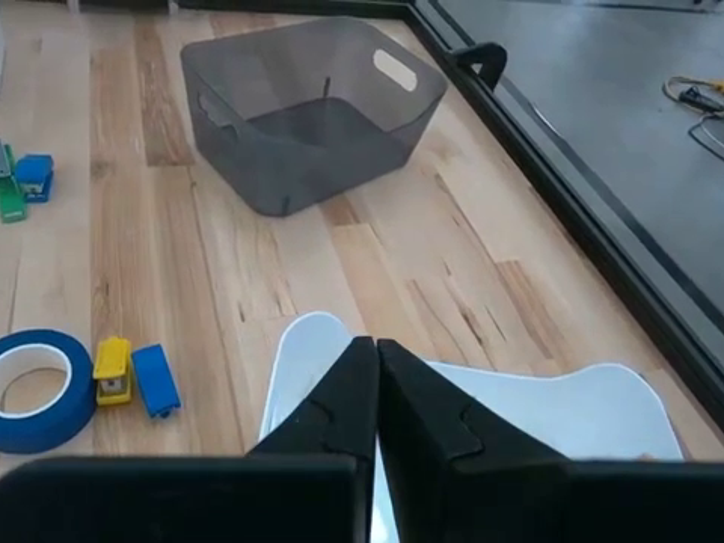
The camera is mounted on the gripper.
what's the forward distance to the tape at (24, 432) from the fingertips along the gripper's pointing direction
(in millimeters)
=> Around 100 mm forward.
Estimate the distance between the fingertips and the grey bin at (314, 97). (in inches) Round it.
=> 18 in from the fingertips.
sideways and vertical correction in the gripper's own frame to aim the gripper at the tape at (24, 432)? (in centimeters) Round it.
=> It's 16 cm to the left and 10 cm down in the gripper's frame.
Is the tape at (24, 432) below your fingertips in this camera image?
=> Yes.
